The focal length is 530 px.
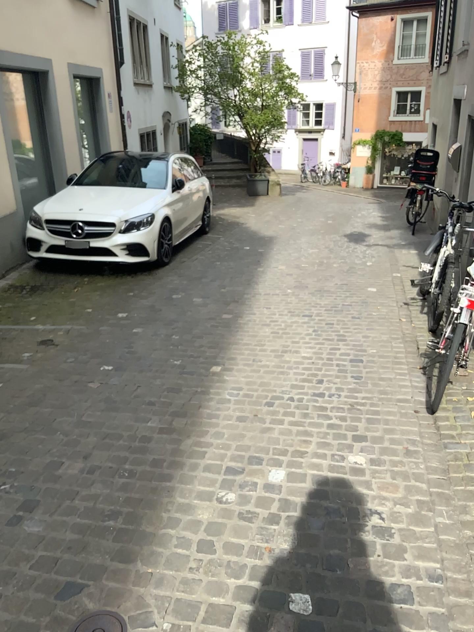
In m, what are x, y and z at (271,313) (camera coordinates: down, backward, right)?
(0.04, -4.85, 0.33)

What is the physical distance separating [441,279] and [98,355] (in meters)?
2.87

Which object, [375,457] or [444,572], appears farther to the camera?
[375,457]

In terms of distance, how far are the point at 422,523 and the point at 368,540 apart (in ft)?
0.89

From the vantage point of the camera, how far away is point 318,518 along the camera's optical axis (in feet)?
7.41

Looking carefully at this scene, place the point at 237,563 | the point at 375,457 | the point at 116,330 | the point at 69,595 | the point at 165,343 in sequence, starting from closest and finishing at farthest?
the point at 69,595 → the point at 237,563 → the point at 375,457 → the point at 165,343 → the point at 116,330

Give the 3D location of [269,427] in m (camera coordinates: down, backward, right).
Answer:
(0.67, -3.00, 0.19)

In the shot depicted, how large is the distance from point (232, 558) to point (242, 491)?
41cm

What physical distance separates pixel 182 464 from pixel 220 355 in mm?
1429

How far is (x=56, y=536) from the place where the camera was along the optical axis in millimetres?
2174

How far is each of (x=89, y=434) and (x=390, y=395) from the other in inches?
72.6

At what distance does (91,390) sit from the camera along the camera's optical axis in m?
3.49

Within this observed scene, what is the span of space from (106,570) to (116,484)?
54cm

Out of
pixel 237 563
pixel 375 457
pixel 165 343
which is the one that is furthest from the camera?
pixel 165 343

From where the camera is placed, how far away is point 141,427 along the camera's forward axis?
3023 mm

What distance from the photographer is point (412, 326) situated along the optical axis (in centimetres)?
449

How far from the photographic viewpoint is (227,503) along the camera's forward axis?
2363 millimetres

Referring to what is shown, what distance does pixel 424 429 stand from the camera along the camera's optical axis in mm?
2949

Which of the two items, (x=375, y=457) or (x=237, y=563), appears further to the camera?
(x=375, y=457)

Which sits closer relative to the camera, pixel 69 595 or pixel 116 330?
pixel 69 595

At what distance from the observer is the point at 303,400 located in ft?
10.9

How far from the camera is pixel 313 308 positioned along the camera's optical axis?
194 inches

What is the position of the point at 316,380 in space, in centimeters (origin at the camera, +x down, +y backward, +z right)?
(48, -357, 54)
